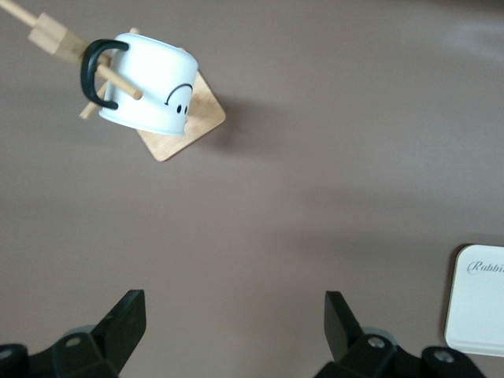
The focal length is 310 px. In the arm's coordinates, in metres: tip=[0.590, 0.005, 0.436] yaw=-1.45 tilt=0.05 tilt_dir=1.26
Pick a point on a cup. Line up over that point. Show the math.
Cup: at (160, 68)
Where the gripper would land: (259, 208)
Offset right in the image: about -0.084 m
Offset up in the image: about 0.174 m
Image right, in the arm's axes = (cos(yaw), sin(yaw)) = (cos(-1.45), sin(-1.45)) = (0.121, -0.993)
Image up, in the arm's axes = (-sin(yaw), cos(yaw)) = (0.993, 0.121)
Move = offset right * image right + offset up * image up = -0.084 * (0.121, -0.993) + 0.174 * (0.993, 0.121) = (0.163, 0.104) m
Goal = tip + move = (0.590, 0.005) + (0.163, 0.104) = (0.753, 0.109) m
Length of the move = sqrt(0.163^2 + 0.104^2) = 0.193 m
Lined up before moving (within 0.02 m)? 0.193 >= 0.02, so no
